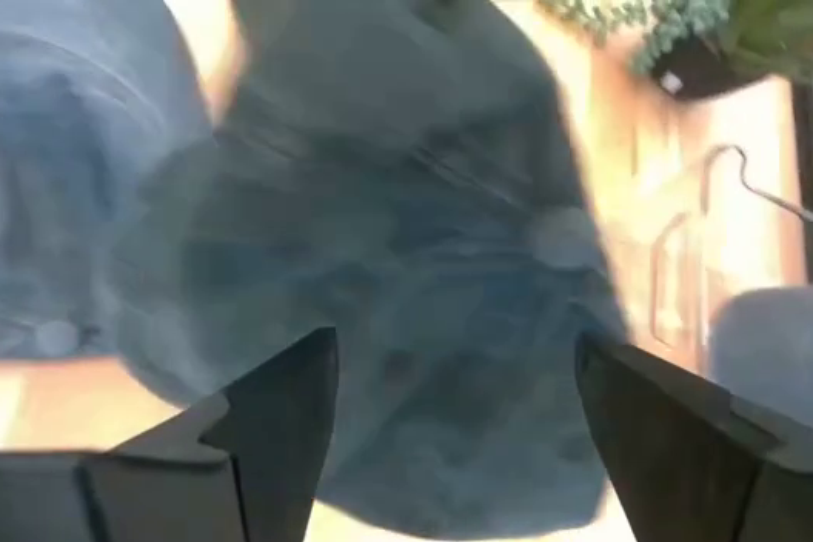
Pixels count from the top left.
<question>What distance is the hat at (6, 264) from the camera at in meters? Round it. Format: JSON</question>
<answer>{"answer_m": 0.21}</answer>
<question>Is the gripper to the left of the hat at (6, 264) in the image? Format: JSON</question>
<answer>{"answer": false}</answer>
